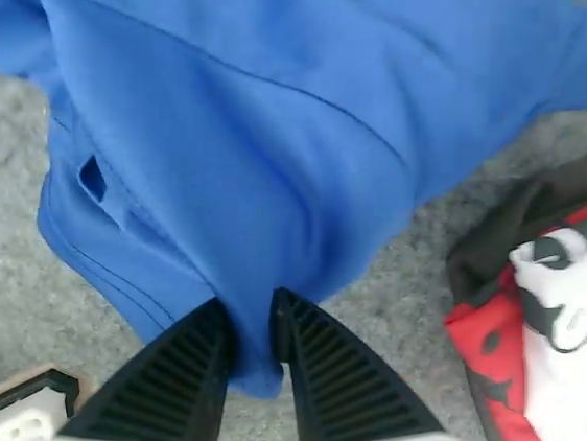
Estimate depth: the point at 37,281. Give it in mm.
207 mm
Tell me which of the point at 469,219 and the point at 523,282 sits nearer to the lens.
the point at 523,282
hey which is further back, the point at 45,96 or the point at 338,349
the point at 45,96
400 mm — is the dark garment at 497,226 closer than that to the camera? True or false?
true
how far away is the point at 132,314 from the camera in this shot
Give it in mm.
199 mm
Report the depth value at the point at 94,335. Give it in mm.
216 mm
